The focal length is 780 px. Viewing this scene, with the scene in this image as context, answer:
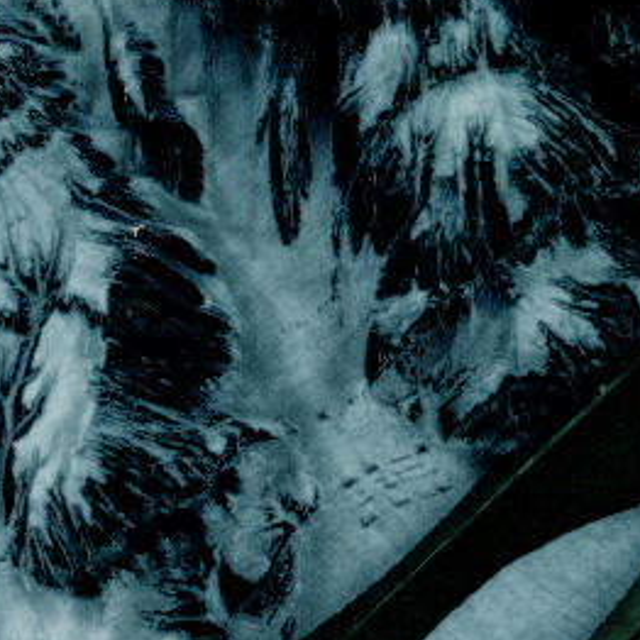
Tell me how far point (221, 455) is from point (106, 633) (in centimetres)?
22

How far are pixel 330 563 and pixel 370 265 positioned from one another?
34 cm

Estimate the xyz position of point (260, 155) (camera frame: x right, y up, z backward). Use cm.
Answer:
(-8, 20, -100)

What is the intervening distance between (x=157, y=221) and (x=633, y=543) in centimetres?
64

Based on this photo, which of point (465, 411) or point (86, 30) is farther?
point (86, 30)

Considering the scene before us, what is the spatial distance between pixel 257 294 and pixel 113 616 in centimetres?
41

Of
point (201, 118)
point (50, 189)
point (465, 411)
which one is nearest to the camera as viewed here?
point (465, 411)

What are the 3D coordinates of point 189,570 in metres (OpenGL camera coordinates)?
(-0.14, -0.27, -0.82)

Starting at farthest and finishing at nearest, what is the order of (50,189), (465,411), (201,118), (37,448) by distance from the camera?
(201,118)
(50,189)
(465,411)
(37,448)

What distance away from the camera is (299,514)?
0.85m

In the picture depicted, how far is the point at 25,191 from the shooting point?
955 millimetres

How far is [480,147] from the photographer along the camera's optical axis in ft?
2.90

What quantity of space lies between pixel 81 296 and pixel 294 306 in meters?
0.25

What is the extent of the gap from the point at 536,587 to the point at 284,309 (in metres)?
0.41

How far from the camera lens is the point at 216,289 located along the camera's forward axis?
94 cm

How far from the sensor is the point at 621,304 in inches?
34.6

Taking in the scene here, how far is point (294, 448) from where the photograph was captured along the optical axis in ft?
2.89

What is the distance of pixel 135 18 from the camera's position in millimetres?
1067

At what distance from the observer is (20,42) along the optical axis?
1044mm

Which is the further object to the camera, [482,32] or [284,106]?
[284,106]

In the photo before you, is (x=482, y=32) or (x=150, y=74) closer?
(x=482, y=32)

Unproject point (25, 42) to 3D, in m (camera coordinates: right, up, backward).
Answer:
(-0.41, 0.38, -1.05)

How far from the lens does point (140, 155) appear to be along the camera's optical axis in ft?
3.30
